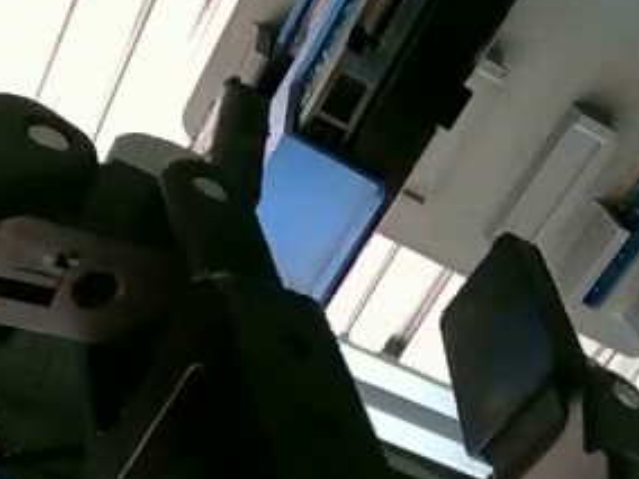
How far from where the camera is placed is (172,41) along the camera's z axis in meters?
0.306

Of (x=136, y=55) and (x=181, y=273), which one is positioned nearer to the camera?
(x=181, y=273)

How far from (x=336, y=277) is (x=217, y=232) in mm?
62

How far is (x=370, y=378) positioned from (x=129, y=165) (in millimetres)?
262

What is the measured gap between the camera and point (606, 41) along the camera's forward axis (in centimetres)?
30.3

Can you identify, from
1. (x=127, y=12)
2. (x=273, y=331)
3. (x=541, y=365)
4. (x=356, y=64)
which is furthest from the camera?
(x=127, y=12)

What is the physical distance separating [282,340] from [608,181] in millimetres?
261

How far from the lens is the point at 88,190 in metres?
0.108

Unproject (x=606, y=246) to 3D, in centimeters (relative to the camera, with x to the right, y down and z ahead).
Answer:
(10.0, 0.3, 31.2)

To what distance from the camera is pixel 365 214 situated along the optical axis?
163 millimetres

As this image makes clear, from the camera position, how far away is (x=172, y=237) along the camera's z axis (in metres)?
0.109

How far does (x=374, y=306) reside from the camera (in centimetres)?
35.1

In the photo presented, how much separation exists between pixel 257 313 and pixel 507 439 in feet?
0.182

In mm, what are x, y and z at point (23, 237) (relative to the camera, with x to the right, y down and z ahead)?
(-33, 0, 98)

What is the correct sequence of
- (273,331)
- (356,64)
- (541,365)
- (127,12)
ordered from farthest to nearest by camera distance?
(127,12) → (356,64) → (541,365) → (273,331)

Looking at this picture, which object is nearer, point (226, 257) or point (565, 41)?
point (226, 257)

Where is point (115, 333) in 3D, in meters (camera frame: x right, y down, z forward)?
(-0.024, 0.011, 0.106)

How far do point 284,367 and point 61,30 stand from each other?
0.249 m

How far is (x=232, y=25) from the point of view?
299 mm

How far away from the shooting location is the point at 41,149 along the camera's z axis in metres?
0.104

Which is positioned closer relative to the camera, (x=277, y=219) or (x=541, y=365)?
(x=541, y=365)

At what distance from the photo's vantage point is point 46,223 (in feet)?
0.325

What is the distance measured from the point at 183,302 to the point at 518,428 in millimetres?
55
